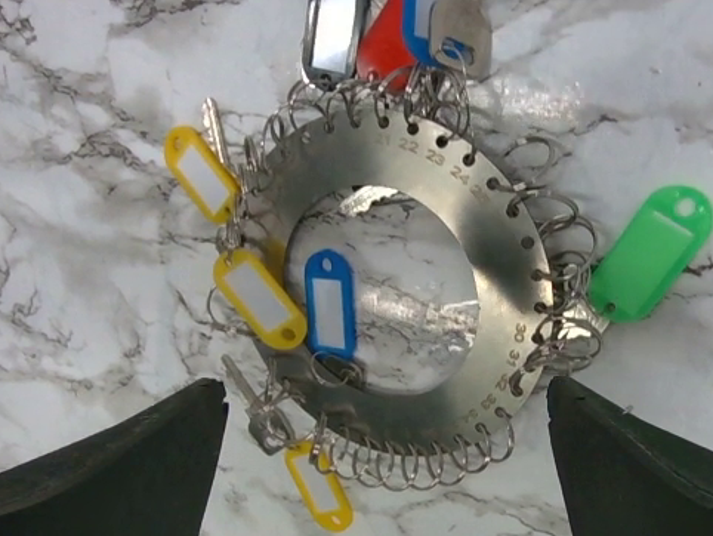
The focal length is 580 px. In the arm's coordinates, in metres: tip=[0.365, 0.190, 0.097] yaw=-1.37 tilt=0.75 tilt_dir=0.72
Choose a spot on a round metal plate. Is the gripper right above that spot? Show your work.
Round metal plate: at (318, 162)
Going straight down, the gripper lands at: (472, 325)
Gap right in the image ≈ -0.059 m
Gap up in the image ≈ 0.059 m
Image right, in the arm's axes = (cos(yaw), sin(yaw)) = (cos(-1.37), sin(-1.37)) = (0.199, -0.980)
Image up, in the arm's axes = (-sin(yaw), cos(yaw)) = (0.980, 0.199)
Move = gap right · image right + gap up · image up = -0.059 · (0.199, -0.980) + 0.059 · (0.980, 0.199) = (0.046, 0.070) m
New position = tip + move = (0.365, 0.190) + (0.046, 0.070) = (0.411, 0.260) m
Distance to move = √(0.046² + 0.070²) = 0.084 m
Lined up (within 0.02 m)? 0.084 ≥ 0.02, so no
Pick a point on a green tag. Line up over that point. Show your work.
Green tag: at (670, 228)
Going straight down, the gripper lands at: (472, 325)
Gap right in the image ≈ 0.064 m
Gap up in the image ≈ 0.037 m
Image right, in the arm's axes = (cos(yaw), sin(yaw)) = (cos(-1.37), sin(-1.37)) = (0.199, -0.980)
Image up, in the arm's axes = (-sin(yaw), cos(yaw)) = (0.980, 0.199)
Move = gap right · image right + gap up · image up = 0.064 · (0.199, -0.980) + 0.037 · (0.980, 0.199) = (0.049, -0.055) m
New position = tip + move = (0.365, 0.190) + (0.049, -0.055) = (0.414, 0.135) m
Distance to move = √(0.049² + (-0.055)²) = 0.074 m
Lined up before moving (within 0.02 m)? 0.074 ≥ 0.02, so no
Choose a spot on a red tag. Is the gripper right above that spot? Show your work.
Red tag: at (383, 52)
Going straight down, the gripper lands at: (472, 325)
Gap right in the image ≈ -0.034 m
Gap up in the image ≈ 0.096 m
Image right, in the arm's axes = (cos(yaw), sin(yaw)) = (cos(-1.37), sin(-1.37)) = (0.199, -0.980)
Image up, in the arm's axes = (-sin(yaw), cos(yaw)) = (0.980, 0.199)
Move = gap right · image right + gap up · image up = -0.034 · (0.199, -0.980) + 0.096 · (0.980, 0.199) = (0.087, 0.052) m
New position = tip + move = (0.365, 0.190) + (0.087, 0.052) = (0.452, 0.242) m
Distance to move = √(0.087² + 0.052²) = 0.101 m
Lined up (within 0.02 m)? 0.101 ≥ 0.02, so no
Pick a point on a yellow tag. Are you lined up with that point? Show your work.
Yellow tag: at (246, 282)
Going straight down, the gripper lands at: (472, 325)
Gap right in the image ≈ -0.094 m
Gap up in the image ≈ 0.012 m
Image right, in the arm's axes = (cos(yaw), sin(yaw)) = (cos(-1.37), sin(-1.37)) = (0.199, -0.980)
Image up, in the arm's axes = (-sin(yaw), cos(yaw)) = (0.980, 0.199)
Move = gap right · image right + gap up · image up = -0.094 · (0.199, -0.980) + 0.012 · (0.980, 0.199) = (-0.007, 0.095) m
New position = tip + move = (0.365, 0.190) + (-0.007, 0.095) = (0.358, 0.285) m
Distance to move = √((-0.007)² + 0.095²) = 0.095 m
Lined up (within 0.02 m)? 0.095 ≥ 0.02, so no
